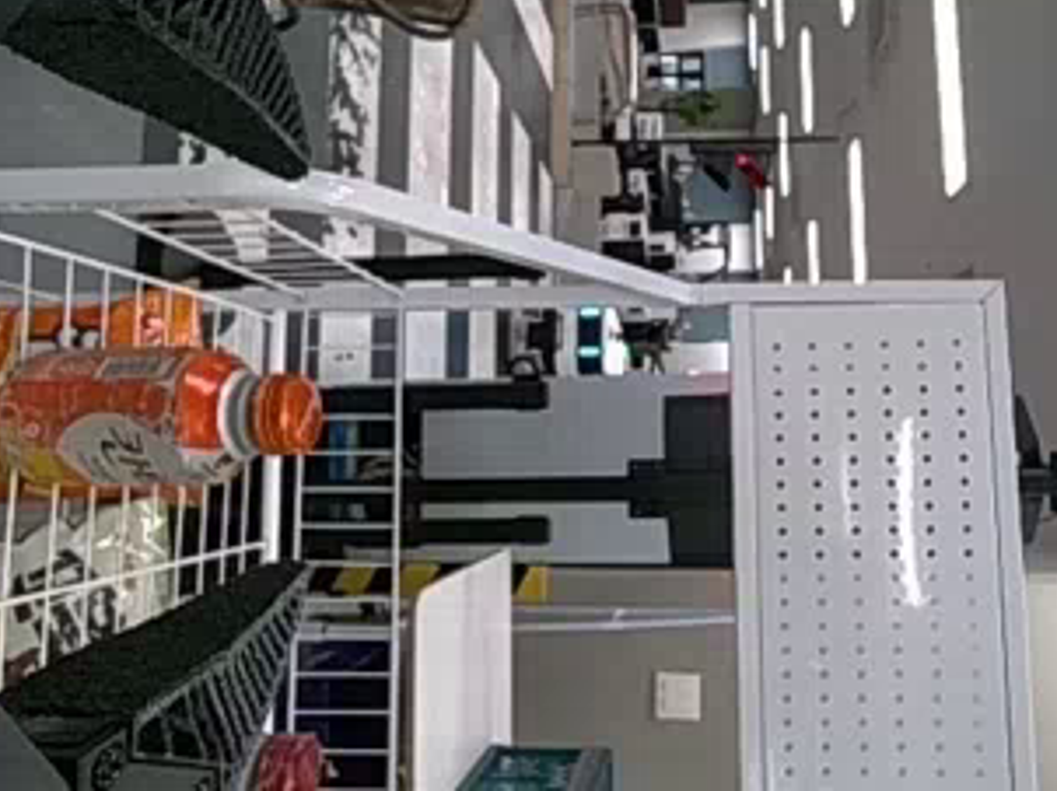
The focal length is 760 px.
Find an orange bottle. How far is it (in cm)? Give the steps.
Position in the image: (120, 414)
Opposite edges: (149, 346), (155, 483)
Span in the image = sqrt((155 - 149)^2 + (483 - 346)^2) = 137 px
Real span: about 6.2 cm
Distance = focal length * real span / span in the image = 760 * 6.2 / 137 = 34.4 cm
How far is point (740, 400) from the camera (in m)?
0.533
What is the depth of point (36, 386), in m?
0.331
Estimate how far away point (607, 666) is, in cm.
213.1
